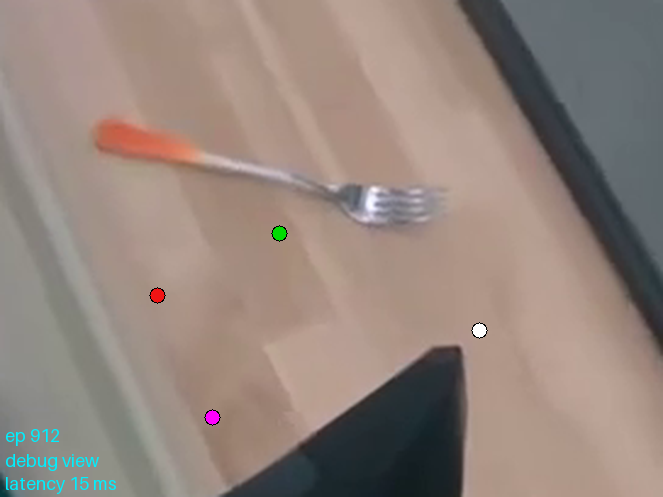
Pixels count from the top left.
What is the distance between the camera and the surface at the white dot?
about 49.6 cm

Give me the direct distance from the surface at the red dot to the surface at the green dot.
about 7.7 cm

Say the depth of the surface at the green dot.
about 49.0 cm

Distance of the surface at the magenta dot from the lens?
about 44.2 cm

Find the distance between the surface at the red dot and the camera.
about 46.0 cm

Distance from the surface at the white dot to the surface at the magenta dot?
about 16.6 cm

